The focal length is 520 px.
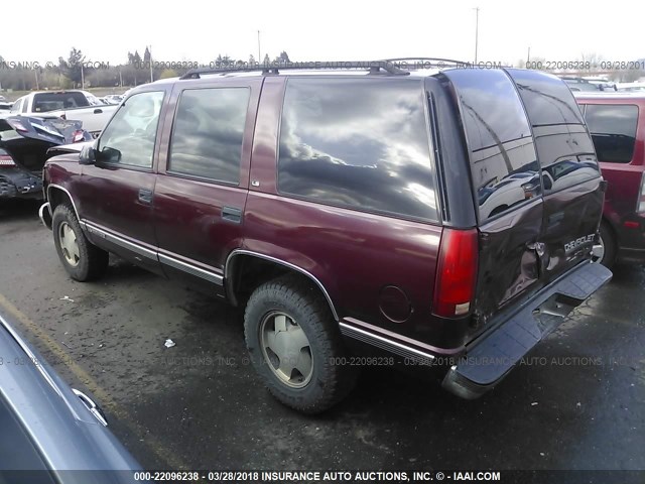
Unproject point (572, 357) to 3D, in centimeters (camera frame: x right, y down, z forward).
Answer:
(181, 83, 373)

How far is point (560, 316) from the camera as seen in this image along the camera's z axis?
3.11m

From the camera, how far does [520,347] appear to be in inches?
103

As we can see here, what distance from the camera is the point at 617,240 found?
4.80 metres

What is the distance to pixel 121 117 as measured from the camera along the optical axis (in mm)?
4270

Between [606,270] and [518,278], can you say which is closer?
[518,278]

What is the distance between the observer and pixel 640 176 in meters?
4.58

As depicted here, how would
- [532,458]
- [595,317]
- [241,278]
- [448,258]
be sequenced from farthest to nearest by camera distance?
[595,317] > [241,278] > [532,458] > [448,258]

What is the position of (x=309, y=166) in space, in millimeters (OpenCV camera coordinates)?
(-68, -408, 2807)

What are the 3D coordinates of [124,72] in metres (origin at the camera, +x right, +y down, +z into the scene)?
(-16.43, -14.09, 42.91)

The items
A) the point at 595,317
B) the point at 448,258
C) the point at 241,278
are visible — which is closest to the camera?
the point at 448,258

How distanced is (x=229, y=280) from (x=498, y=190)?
1702mm

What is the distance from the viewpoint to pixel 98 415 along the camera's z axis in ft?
5.71

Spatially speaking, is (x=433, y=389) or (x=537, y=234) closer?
(x=537, y=234)

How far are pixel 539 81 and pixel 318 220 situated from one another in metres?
1.75

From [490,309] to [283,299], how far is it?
1.11 m

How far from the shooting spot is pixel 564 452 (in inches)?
109

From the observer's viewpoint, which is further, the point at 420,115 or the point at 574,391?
the point at 574,391

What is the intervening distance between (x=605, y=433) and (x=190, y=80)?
348 centimetres

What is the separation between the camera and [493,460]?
2.73 m

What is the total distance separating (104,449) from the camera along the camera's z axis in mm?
1484

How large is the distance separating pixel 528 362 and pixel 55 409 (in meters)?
3.15

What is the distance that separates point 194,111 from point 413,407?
7.94 feet
